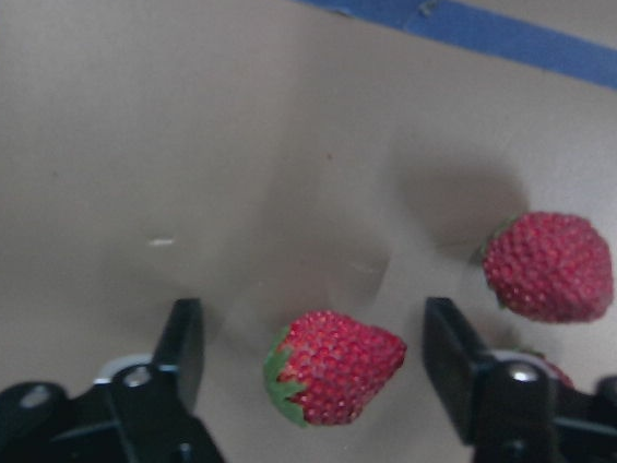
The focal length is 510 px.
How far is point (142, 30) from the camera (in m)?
0.116
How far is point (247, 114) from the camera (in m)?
0.128
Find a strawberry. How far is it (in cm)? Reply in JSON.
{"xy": [329, 361], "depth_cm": 13.6}
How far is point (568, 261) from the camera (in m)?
0.128
